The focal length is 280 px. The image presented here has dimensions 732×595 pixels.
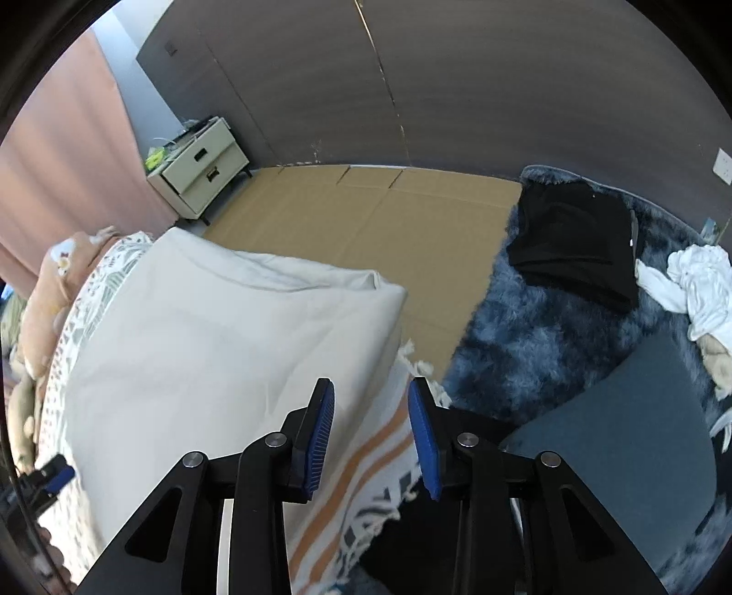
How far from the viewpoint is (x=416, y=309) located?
0.650 meters

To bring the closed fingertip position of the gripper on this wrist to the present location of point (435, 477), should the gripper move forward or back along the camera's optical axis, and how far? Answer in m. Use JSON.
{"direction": "back", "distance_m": 0.061}

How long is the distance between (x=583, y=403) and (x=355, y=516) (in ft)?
1.284

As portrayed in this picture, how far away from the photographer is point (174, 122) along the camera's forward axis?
3.662 ft

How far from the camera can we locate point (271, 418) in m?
0.145

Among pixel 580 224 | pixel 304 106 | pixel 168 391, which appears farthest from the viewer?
pixel 304 106

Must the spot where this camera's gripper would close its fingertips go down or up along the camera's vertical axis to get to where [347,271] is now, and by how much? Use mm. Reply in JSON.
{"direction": "up", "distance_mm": 68}

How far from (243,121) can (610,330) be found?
5.289ft

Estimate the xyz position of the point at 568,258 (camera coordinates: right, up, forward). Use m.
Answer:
(0.460, 0.132, 0.525)

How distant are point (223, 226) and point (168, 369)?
3.964 feet

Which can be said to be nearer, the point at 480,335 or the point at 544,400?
the point at 544,400

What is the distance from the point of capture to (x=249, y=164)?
133.8 cm

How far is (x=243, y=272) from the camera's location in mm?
213

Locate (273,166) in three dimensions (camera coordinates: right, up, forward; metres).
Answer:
(-0.509, 0.788, 1.282)

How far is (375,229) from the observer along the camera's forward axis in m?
0.812

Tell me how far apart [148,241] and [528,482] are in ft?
2.810

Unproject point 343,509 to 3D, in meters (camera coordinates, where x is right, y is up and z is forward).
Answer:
(-0.020, -0.146, 0.177)

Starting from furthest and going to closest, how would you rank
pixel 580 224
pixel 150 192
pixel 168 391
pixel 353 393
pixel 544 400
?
pixel 150 192 → pixel 580 224 → pixel 544 400 → pixel 168 391 → pixel 353 393

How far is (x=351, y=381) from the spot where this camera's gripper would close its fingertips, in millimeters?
22

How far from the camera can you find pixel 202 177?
1064 millimetres

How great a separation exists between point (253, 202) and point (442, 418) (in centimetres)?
133.9

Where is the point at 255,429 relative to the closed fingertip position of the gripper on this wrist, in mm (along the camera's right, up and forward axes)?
(-67, -29, 14)

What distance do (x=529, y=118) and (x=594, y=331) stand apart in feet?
1.890

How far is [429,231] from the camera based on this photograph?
0.748 metres

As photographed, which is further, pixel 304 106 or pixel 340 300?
pixel 304 106

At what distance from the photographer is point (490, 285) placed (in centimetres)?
61.3

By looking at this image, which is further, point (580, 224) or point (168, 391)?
point (580, 224)
